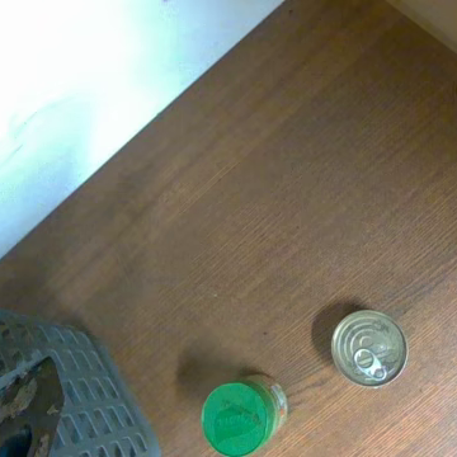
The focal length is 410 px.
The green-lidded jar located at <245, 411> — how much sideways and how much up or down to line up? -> 30 mm to the left and 242 mm down
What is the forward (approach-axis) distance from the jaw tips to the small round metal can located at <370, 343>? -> 259 mm
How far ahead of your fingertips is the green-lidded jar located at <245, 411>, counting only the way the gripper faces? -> 202 mm
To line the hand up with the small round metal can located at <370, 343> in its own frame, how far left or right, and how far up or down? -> 93 mm to the right and 209 mm down
